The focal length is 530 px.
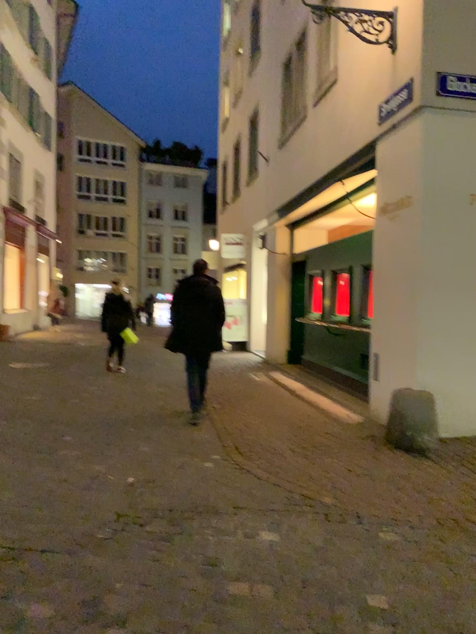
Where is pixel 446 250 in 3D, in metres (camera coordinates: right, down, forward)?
(1.89, -0.54, 4.76)

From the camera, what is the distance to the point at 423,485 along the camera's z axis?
12.0 ft

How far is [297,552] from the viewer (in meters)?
2.65

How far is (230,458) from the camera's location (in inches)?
164

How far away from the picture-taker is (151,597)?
2.22 m

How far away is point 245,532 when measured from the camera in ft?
9.34

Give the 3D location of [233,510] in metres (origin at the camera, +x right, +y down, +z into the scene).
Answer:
(-0.02, 1.19, 3.14)

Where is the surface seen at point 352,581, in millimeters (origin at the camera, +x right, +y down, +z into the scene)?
(524, 1240, 2402)

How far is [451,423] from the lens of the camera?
471 cm

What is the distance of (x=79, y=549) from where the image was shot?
102 inches

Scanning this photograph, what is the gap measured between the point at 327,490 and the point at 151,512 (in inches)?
46.8

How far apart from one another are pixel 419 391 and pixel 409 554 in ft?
7.72

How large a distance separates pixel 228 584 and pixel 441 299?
3345 millimetres

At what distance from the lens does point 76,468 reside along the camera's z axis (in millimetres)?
3740

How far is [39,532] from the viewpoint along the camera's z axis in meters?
2.74
